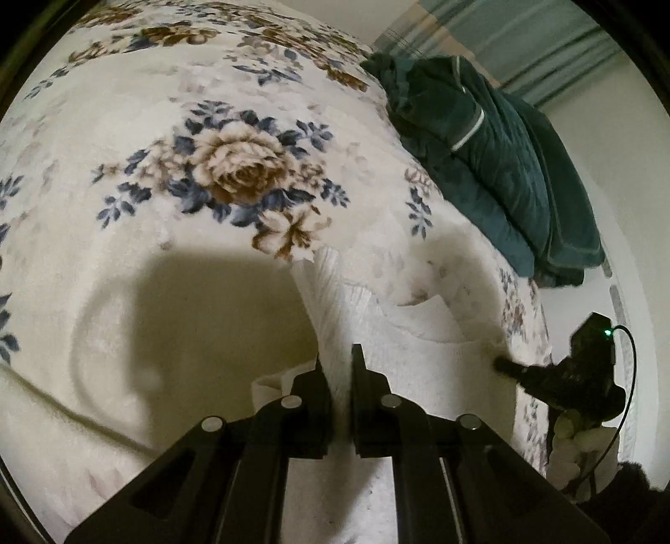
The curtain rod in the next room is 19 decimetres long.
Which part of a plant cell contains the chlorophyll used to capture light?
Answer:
Chlorophyll is contained in the chloroplasts.
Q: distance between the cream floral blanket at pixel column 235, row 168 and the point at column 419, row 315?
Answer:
23.2 centimetres.
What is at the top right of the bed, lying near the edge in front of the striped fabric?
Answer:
It is a bundle of folded dark green fabric.
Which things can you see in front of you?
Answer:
Patterned bedding, white ribbed fabric, dark green folded fabric, striped fabric, black gripper jaws, another black device and a gloved hand.
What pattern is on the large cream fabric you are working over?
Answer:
It has a floral pattern of brown and tan flowers with dark blue leaves.
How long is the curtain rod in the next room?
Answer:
The curtain rod in the next room is 19 decimetres long.
